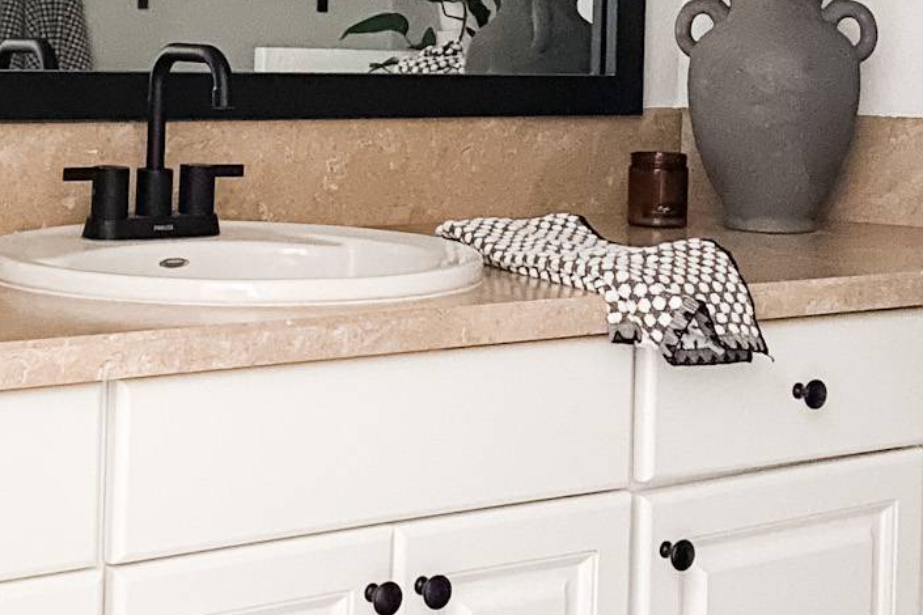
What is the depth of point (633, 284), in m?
2.12
